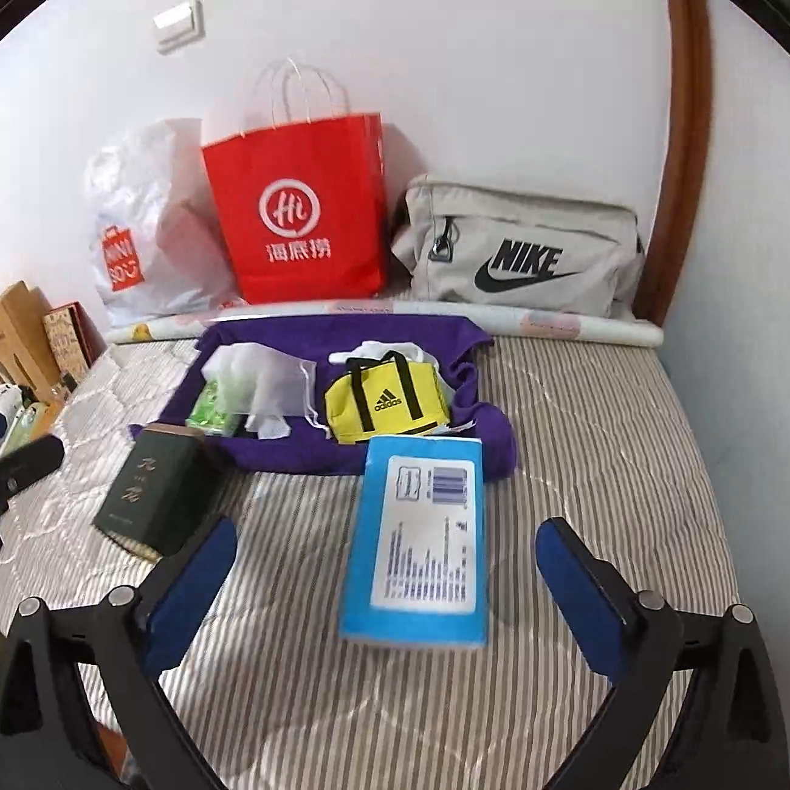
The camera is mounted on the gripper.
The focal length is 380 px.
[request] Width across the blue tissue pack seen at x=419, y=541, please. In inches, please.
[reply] roughly 3in
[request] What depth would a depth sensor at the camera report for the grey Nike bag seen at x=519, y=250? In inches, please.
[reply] roughly 17in
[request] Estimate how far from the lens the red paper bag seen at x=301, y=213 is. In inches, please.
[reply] roughly 17in
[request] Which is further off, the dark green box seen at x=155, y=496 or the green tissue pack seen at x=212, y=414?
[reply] the green tissue pack
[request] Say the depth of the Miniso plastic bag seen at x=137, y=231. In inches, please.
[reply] roughly 16in
